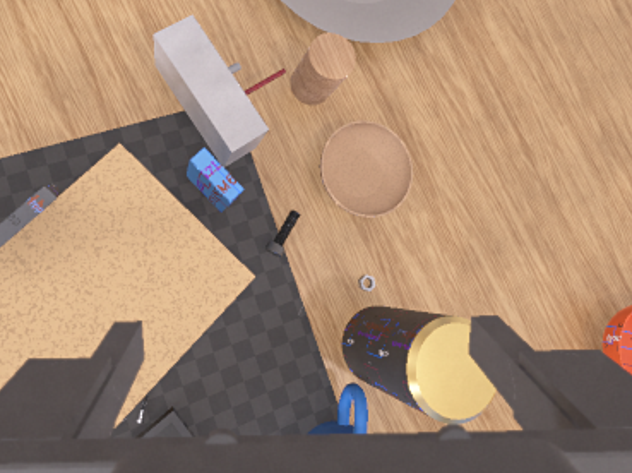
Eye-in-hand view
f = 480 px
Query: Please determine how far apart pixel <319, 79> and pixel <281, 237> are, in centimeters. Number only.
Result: 13.3
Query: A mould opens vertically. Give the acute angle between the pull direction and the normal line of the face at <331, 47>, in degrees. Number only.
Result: 0
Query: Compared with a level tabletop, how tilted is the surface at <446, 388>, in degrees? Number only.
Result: 0
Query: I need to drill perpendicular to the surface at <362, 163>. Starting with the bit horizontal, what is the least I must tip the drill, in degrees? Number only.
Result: 90
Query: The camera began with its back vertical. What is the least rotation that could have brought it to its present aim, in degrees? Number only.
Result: 72
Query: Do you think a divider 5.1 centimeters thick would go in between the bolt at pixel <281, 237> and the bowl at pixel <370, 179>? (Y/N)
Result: N
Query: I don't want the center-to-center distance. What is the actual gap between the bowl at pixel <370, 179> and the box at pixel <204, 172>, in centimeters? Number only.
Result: 7.5
